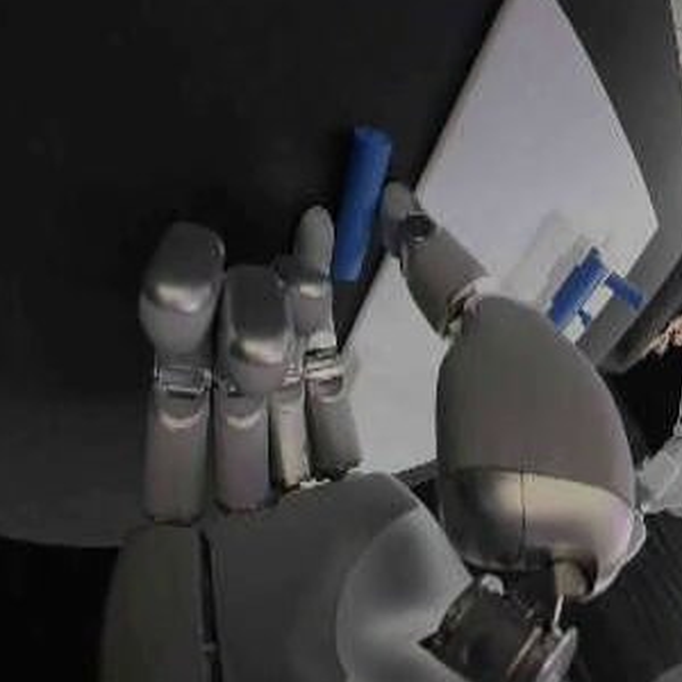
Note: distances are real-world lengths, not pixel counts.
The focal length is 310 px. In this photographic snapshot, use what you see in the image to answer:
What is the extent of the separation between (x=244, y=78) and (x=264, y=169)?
28 millimetres

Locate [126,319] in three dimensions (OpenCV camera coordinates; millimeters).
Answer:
(-98, -5, 120)

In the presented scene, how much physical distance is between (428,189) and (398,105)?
0.034 metres

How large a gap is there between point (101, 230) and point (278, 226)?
0.071 metres

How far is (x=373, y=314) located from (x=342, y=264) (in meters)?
0.041

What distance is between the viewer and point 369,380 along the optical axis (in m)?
0.210

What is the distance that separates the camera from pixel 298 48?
77 mm

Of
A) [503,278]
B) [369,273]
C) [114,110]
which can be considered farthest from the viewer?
[503,278]

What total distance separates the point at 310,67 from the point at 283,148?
0.082 ft

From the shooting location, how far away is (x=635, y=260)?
277 mm

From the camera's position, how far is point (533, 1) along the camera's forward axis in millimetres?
74

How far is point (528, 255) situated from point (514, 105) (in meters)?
0.097

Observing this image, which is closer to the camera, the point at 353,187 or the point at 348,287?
the point at 353,187

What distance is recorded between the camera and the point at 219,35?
0.068m

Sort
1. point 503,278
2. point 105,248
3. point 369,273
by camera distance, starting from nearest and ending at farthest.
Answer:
point 105,248, point 369,273, point 503,278

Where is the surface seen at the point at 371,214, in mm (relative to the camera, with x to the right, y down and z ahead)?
(12, -40, 117)

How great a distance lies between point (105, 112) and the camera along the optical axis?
0.069 metres

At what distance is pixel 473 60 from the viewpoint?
0.303ft

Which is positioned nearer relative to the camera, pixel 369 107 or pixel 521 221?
pixel 369 107

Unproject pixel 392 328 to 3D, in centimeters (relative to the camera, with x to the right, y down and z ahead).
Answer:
(3.0, -0.6, 17.9)

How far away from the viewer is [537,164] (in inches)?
5.15

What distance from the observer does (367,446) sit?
29.0 cm

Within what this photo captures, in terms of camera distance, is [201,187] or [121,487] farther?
[121,487]
